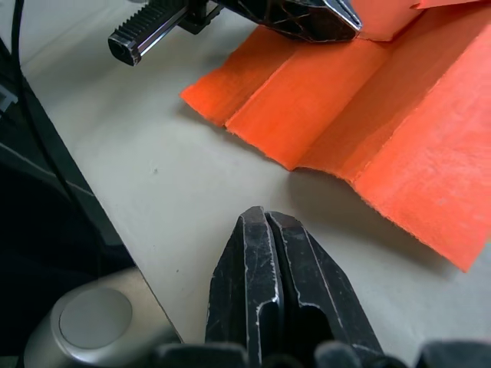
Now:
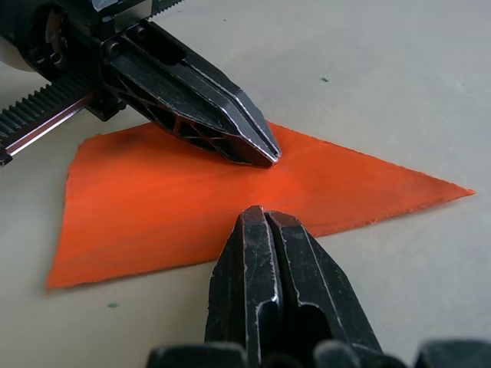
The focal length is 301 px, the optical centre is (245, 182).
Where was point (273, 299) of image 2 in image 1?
on the gripper
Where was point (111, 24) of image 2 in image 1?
out of view
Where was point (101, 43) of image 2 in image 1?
out of view
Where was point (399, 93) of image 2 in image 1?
out of view
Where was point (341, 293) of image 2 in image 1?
on the gripper
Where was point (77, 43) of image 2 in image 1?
out of view
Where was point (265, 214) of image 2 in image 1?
on the gripper
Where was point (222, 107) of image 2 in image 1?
out of view
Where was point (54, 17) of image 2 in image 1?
out of view
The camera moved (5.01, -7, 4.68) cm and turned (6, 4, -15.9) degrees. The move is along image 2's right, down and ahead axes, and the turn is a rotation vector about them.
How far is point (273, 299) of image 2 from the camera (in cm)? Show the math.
Match in image 1: it moves with the camera, so can't triangulate
Depth ≈ 5.9 cm
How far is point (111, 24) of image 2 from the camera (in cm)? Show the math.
Match in image 1: out of view, so can't triangulate
Depth ≈ 10.6 cm
